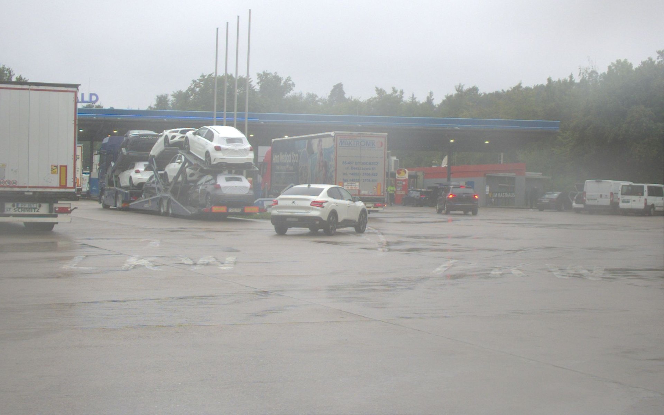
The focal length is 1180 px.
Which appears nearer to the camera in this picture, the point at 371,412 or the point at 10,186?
the point at 371,412

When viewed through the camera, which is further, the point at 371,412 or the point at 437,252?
the point at 437,252

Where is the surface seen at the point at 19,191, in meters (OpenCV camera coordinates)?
(-8.19, -0.32, 31.22)

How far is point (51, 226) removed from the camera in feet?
103

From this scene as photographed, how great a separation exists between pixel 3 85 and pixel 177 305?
18.8m

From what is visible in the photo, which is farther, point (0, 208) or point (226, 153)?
point (226, 153)

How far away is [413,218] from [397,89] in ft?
19.6

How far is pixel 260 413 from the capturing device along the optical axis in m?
7.71

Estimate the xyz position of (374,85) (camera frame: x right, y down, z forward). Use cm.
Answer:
(205, -538, 5472)

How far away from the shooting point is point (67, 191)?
31620 mm

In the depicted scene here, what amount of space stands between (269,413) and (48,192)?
81.4 ft

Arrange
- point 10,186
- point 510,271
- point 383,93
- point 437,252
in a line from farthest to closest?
point 383,93 → point 10,186 → point 437,252 → point 510,271

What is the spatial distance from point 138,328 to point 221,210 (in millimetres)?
33645

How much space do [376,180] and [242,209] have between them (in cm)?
1151

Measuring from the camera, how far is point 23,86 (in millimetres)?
31144

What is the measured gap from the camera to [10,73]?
102 ft

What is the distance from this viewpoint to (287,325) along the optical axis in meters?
12.4

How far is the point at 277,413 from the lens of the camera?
7.74 meters

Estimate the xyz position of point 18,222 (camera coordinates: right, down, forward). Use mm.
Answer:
(-8209, 497, 31253)

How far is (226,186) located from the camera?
149ft

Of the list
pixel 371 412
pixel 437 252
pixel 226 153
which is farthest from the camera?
pixel 226 153

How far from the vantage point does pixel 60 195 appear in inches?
1244

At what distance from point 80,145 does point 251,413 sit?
81.9ft
